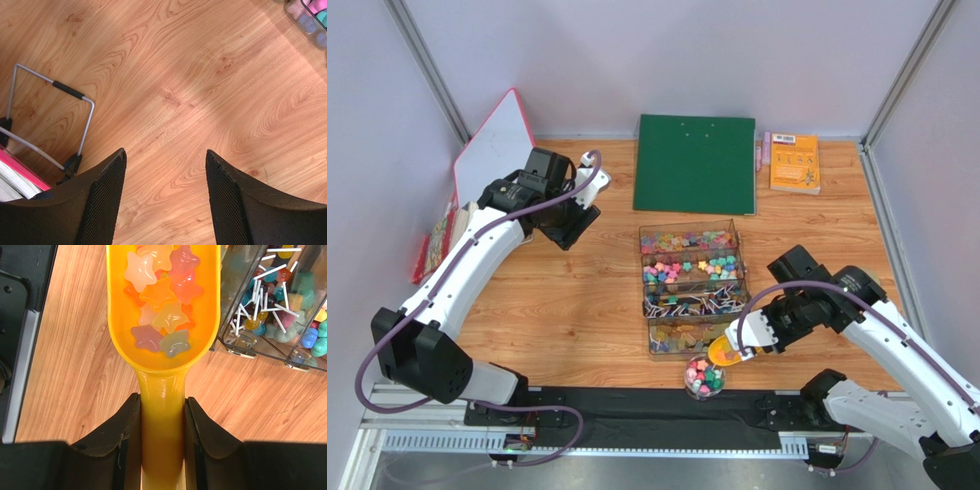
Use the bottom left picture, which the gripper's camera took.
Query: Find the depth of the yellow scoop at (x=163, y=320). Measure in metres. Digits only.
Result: 0.11
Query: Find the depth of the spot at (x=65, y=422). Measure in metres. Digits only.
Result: 0.31
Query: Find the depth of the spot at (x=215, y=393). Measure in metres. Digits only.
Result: 0.33
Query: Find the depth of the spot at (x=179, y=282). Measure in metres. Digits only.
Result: 0.11
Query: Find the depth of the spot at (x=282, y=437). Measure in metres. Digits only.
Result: 0.41
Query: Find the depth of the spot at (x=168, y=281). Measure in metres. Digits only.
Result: 0.11
